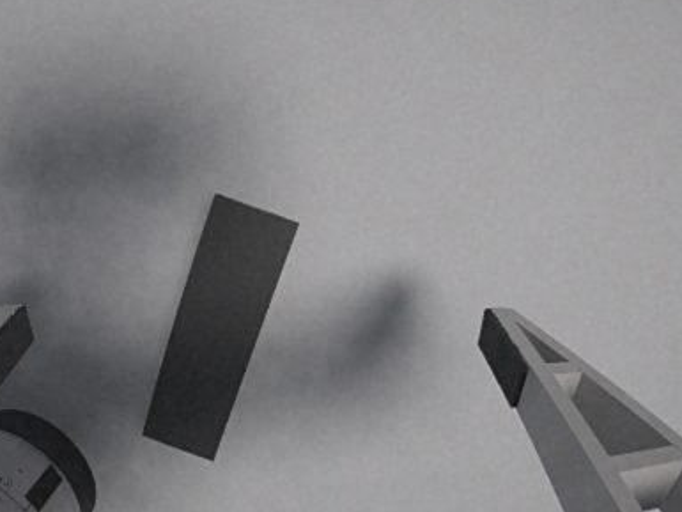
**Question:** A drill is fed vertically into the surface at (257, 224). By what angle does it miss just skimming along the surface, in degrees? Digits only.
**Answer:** 90

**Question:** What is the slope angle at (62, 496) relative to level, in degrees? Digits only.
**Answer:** 90

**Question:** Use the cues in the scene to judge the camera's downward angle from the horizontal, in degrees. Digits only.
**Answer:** 80

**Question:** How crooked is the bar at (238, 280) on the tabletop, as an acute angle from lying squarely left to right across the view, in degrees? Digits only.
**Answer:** 69

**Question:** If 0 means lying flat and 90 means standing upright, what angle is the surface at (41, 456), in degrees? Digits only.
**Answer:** 89

